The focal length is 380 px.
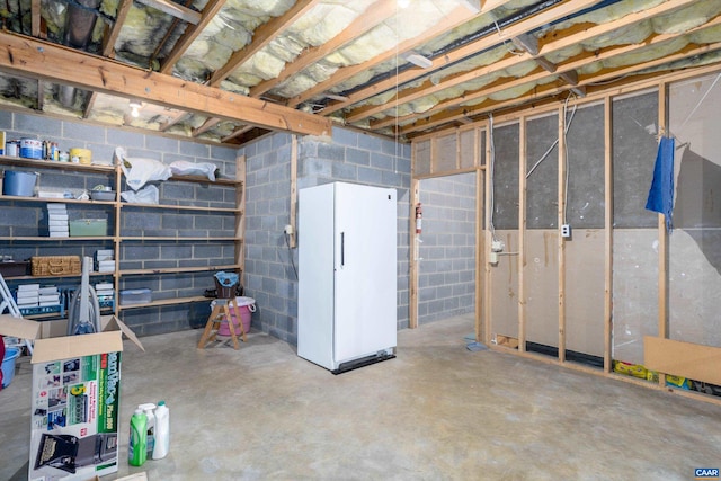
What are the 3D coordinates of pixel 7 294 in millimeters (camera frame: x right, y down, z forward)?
(-3252, 498, 3541)

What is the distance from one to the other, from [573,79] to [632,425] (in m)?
2.81

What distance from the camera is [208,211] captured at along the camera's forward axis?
5.31 meters

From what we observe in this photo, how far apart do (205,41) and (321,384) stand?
9.49 ft

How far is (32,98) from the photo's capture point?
4.07 metres

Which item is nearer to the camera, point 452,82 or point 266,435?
point 266,435

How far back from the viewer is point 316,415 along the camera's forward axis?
9.09 ft

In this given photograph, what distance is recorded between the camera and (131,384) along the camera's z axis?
3266mm

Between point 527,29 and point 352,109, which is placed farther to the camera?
point 352,109

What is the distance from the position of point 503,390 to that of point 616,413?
794mm

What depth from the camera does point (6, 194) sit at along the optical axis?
12.8ft

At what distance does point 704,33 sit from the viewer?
2.67 meters

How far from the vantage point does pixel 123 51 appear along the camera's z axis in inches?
121

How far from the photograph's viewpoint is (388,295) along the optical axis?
4.04 meters

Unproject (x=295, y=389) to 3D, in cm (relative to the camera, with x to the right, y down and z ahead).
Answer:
(-54, 125, 323)

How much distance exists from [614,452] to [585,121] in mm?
2881

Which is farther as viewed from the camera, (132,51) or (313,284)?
(313,284)

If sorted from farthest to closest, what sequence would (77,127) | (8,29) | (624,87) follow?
(77,127), (624,87), (8,29)

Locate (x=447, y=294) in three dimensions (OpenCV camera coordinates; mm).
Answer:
(1355, 839, 5969)

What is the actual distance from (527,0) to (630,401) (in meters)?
3.02

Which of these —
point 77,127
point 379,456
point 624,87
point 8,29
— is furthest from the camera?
point 77,127

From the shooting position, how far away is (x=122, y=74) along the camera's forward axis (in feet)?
9.98

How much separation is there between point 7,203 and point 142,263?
143 cm
